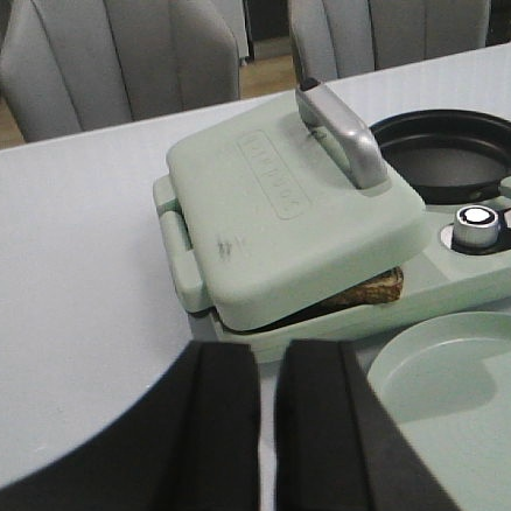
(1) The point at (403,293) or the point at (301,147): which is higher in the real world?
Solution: The point at (301,147).
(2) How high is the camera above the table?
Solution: 33.9 centimetres.
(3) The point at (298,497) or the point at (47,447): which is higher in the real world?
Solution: The point at (298,497).
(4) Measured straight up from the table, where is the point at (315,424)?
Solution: 26.6 centimetres.
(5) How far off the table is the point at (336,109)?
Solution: 16.3 centimetres.
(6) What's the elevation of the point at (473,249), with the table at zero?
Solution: 6.1 centimetres.
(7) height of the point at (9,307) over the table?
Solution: 0.0 centimetres.
